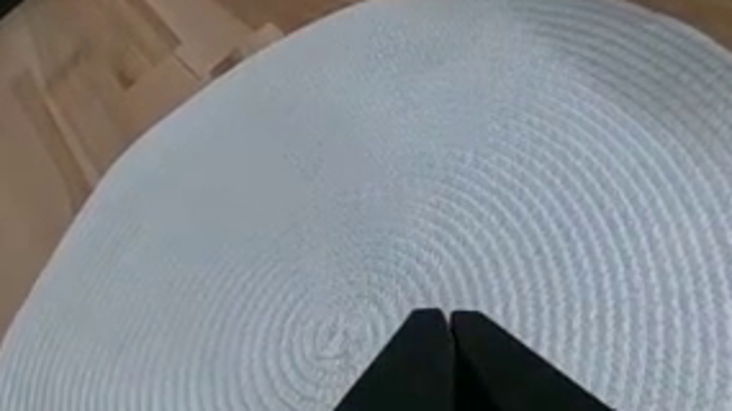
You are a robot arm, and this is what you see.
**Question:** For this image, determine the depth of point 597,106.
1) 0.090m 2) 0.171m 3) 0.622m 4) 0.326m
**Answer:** 4

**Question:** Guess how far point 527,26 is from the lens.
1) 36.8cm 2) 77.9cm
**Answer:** 1

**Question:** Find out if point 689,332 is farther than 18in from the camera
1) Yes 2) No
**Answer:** 2

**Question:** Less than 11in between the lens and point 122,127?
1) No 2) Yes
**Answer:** 1

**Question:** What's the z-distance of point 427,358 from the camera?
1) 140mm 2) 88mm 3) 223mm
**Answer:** 2

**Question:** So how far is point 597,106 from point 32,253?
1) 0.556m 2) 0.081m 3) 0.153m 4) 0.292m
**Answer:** 4

